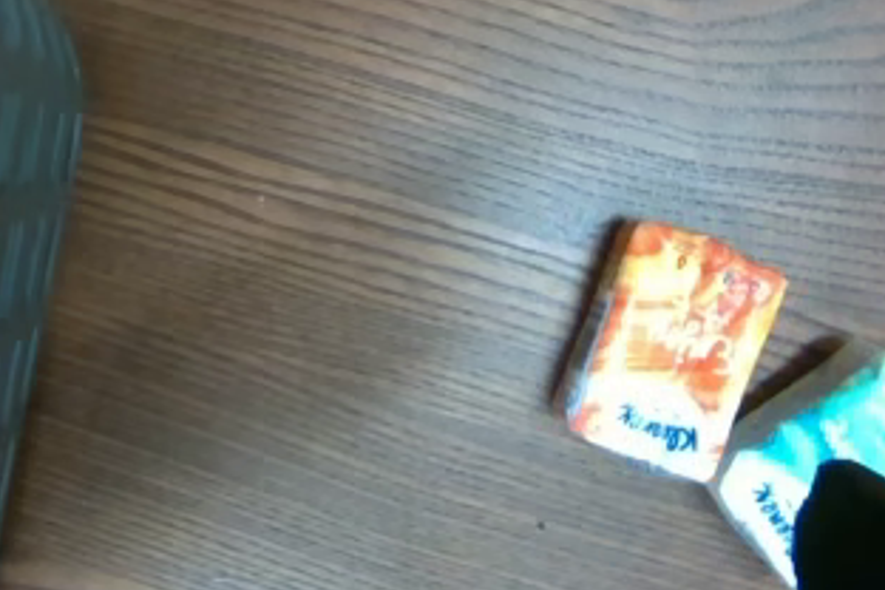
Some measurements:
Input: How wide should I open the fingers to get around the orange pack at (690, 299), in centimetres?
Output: About 6 centimetres across.
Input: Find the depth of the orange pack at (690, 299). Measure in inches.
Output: Around 12 inches.
